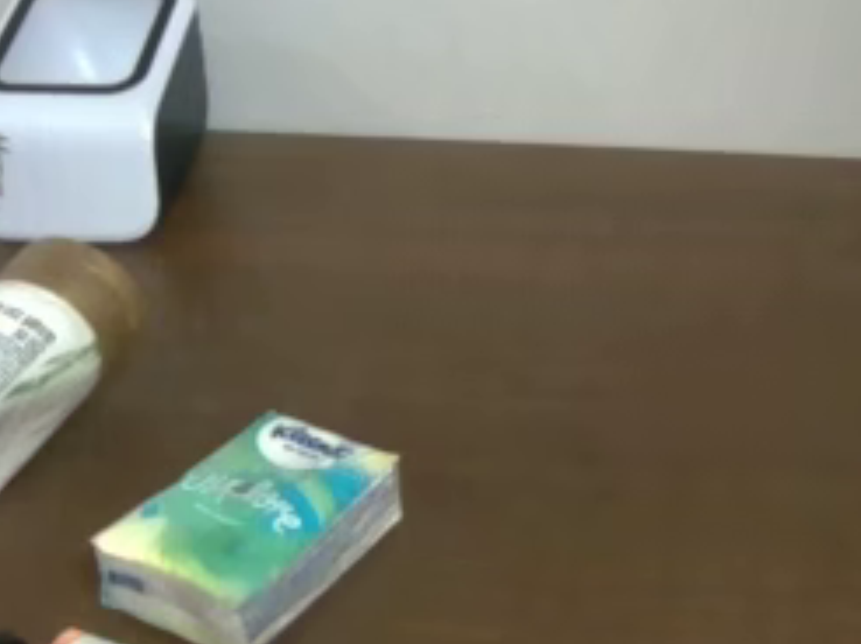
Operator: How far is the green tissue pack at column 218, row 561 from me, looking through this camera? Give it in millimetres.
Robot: 304
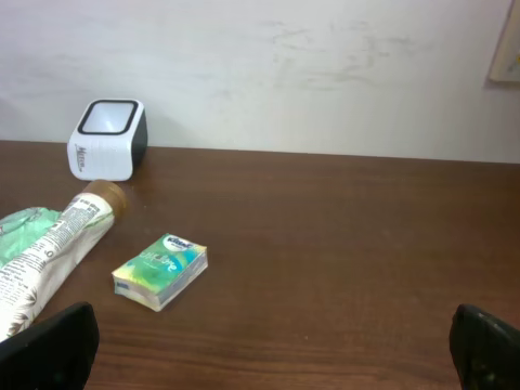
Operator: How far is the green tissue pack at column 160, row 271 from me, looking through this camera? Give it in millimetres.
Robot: 313
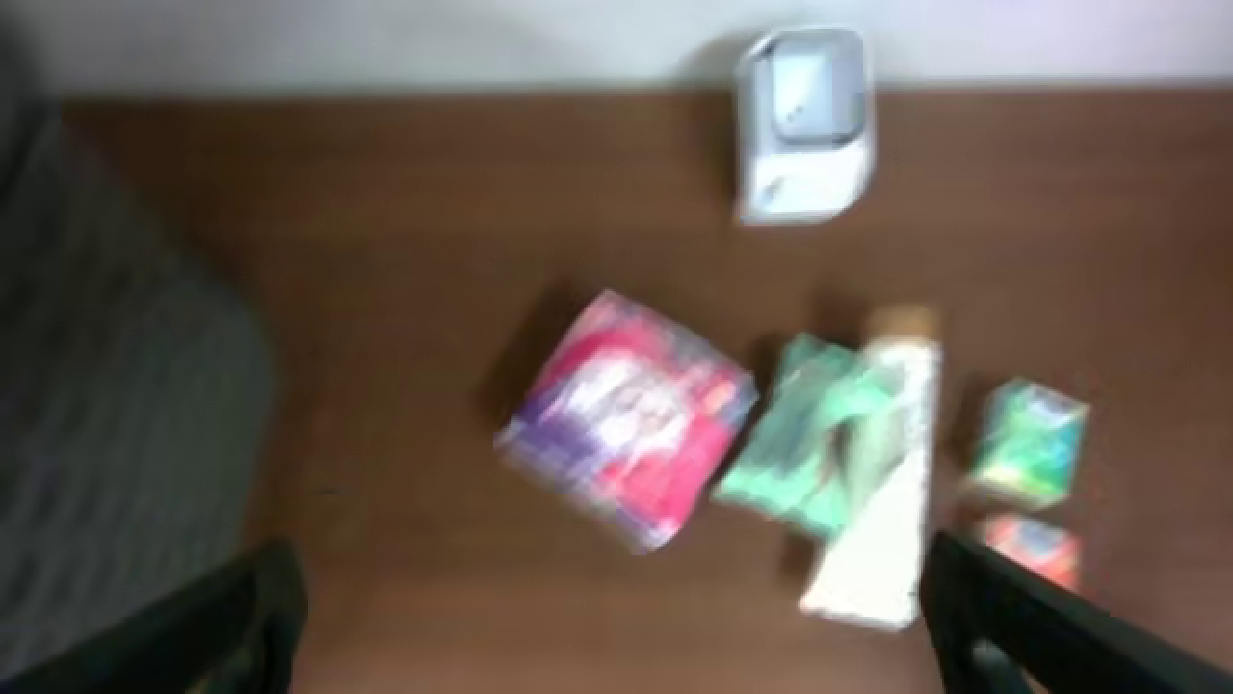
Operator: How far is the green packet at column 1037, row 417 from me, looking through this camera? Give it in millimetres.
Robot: 438
